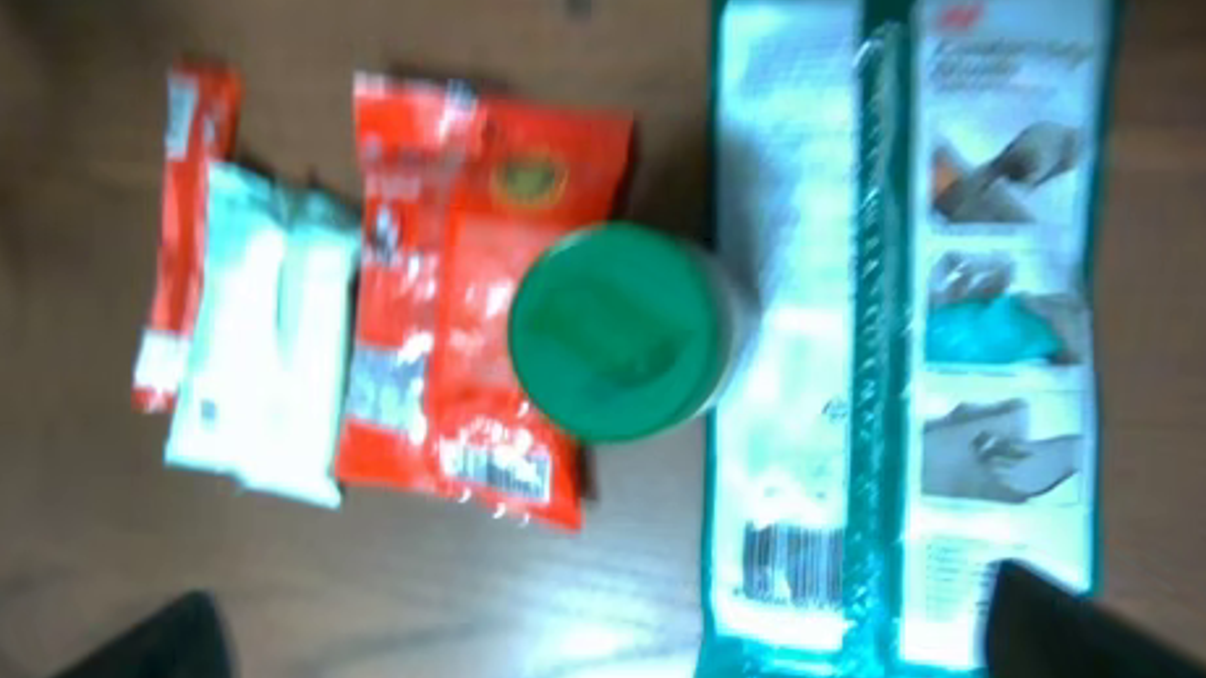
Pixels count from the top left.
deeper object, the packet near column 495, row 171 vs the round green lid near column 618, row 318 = packet
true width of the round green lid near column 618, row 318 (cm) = 6.5
